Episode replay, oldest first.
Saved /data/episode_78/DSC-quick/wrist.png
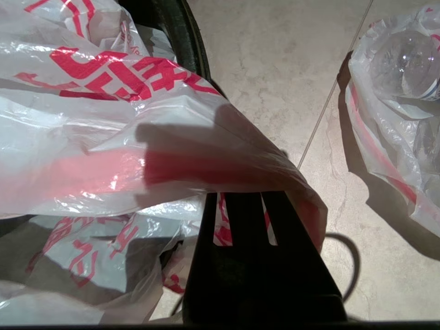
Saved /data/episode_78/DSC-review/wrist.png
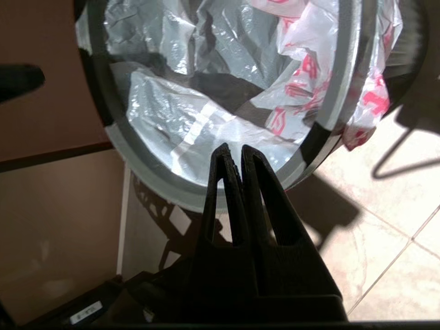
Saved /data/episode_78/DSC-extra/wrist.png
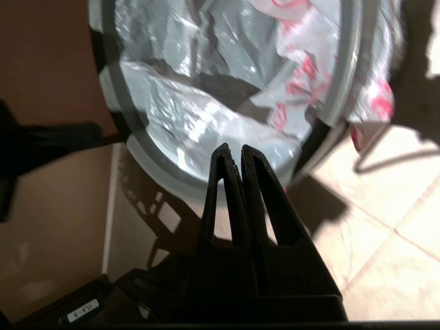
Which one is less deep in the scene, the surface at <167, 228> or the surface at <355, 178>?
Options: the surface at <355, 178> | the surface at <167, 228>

the surface at <355, 178>

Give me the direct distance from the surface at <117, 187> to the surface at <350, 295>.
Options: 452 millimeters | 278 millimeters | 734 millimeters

734 millimeters

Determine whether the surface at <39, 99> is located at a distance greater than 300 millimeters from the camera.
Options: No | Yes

Yes

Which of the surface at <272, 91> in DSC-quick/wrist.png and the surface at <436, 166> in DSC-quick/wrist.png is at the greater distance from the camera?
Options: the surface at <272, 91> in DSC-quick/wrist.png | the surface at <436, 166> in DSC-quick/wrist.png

the surface at <272, 91> in DSC-quick/wrist.png

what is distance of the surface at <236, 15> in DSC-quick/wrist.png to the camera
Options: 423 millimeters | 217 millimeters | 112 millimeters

423 millimeters

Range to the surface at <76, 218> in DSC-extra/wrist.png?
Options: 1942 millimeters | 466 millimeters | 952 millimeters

952 millimeters

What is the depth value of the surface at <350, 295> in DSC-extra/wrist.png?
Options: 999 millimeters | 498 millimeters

498 millimeters

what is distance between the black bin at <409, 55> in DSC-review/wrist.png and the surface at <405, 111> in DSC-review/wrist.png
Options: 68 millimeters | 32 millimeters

68 millimeters

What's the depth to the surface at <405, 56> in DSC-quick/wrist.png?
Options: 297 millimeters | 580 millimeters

297 millimeters

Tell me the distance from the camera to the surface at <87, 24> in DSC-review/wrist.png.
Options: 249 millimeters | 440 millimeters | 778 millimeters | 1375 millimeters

249 millimeters

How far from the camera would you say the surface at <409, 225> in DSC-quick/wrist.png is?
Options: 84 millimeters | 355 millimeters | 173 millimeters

355 millimeters

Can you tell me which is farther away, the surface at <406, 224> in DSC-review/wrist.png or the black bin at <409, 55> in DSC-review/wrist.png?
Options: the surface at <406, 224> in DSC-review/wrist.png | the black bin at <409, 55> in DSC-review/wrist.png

the surface at <406, 224> in DSC-review/wrist.png

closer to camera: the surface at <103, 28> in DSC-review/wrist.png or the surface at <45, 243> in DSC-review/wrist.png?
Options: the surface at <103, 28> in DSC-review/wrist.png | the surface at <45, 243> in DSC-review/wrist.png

the surface at <103, 28> in DSC-review/wrist.png

